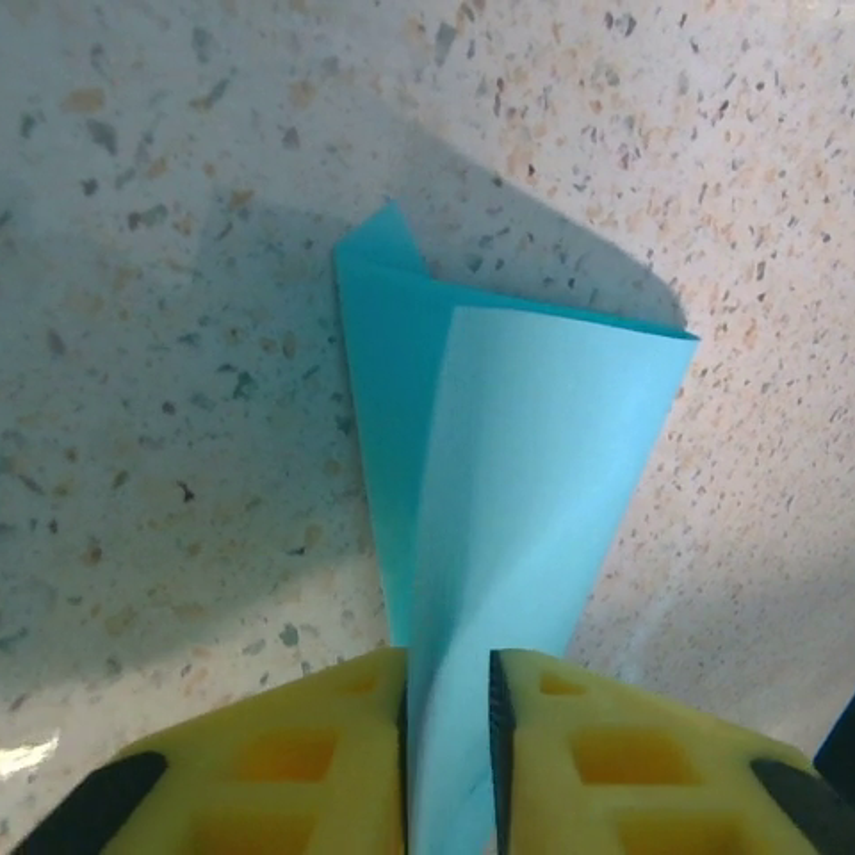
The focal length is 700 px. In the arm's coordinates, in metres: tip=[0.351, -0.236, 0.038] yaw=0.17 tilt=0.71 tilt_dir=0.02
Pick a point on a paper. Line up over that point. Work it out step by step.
Paper: at (512, 414)
Where the gripper would land: (346, 571)
Offset right in the picture ≈ 0.028 m
Offset up in the picture ≈ 0.022 m
Picture right, in the arm's axes = (cos(yaw), sin(yaw)) = (cos(0.17), sin(0.17)) = (0.986, 0.169)
Picture up, in the arm's axes = (-sin(yaw), cos(yaw)) = (-0.169, 0.986)
Move = offset right · picture right + offset up · picture up = 0.028 · (0.986, 0.169) + 0.022 · (-0.169, 0.986) = (0.024, 0.026) m
New position = tip + move = (0.351, -0.236) + (0.024, 0.026) = (0.375, -0.210) m
Length of the move = √(0.024² + 0.026²) = 0.035 m
Already lined up (within 0.02 m)? 0.035 ≥ 0.02, so no
